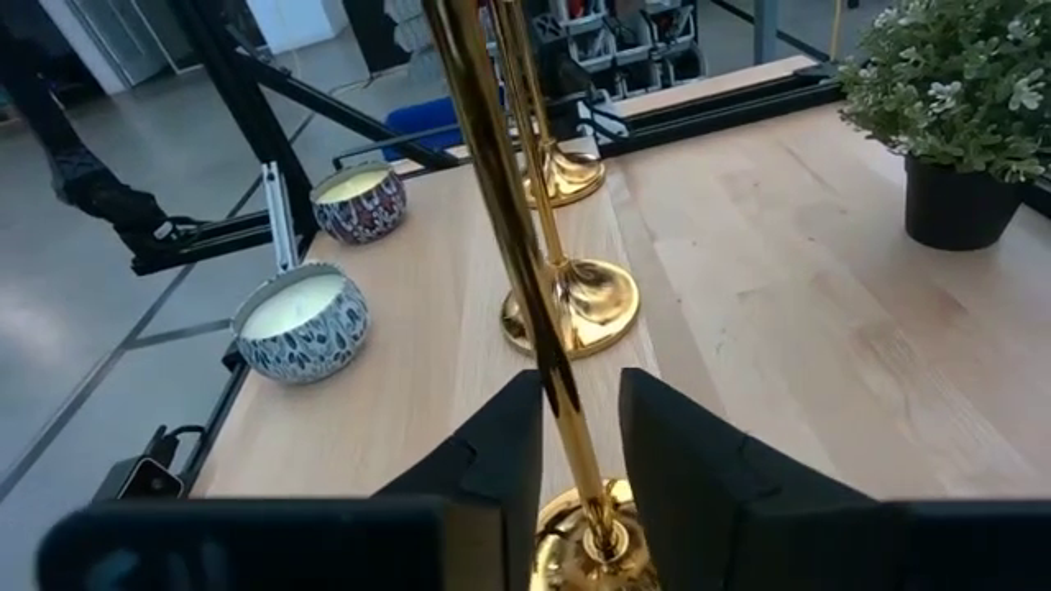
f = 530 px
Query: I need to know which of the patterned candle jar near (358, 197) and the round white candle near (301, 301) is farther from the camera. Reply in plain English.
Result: It would be the patterned candle jar.
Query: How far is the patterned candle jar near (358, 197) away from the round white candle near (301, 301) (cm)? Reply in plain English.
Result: Just about 9.8 cm.
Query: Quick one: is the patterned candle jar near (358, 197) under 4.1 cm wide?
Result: nope
